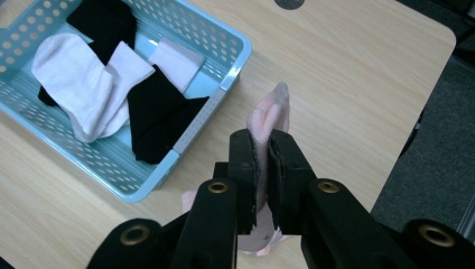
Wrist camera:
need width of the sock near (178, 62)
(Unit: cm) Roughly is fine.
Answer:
roughly 7 cm
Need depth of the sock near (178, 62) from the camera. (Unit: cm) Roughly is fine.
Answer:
roughly 34 cm
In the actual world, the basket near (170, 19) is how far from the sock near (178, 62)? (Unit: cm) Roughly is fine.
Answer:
roughly 6 cm
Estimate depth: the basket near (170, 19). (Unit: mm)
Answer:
roughly 324 mm
